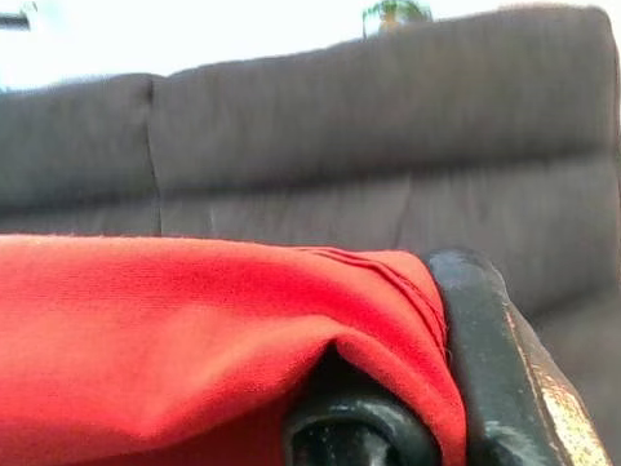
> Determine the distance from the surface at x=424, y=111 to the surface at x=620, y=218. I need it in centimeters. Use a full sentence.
distance from the surface at x=424, y=111 to the surface at x=620, y=218 is roughly 29 cm
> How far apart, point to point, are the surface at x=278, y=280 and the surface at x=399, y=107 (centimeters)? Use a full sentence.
The real-world distance between the surface at x=278, y=280 and the surface at x=399, y=107 is approximately 63 cm.
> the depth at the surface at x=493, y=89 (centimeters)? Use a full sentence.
From the lens, the surface at x=493, y=89 is about 63 cm away.
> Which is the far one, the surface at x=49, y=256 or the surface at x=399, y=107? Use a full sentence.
Comparing the surface at x=49, y=256 with the surface at x=399, y=107, the object at greater depth is the surface at x=399, y=107.
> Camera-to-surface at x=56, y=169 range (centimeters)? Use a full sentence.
From the lens, the surface at x=56, y=169 is about 84 cm away.
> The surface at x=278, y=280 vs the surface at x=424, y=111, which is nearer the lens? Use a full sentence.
Between the surface at x=278, y=280 and the surface at x=424, y=111, the one more in the foreground is the surface at x=278, y=280.
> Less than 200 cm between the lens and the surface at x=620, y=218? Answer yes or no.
yes
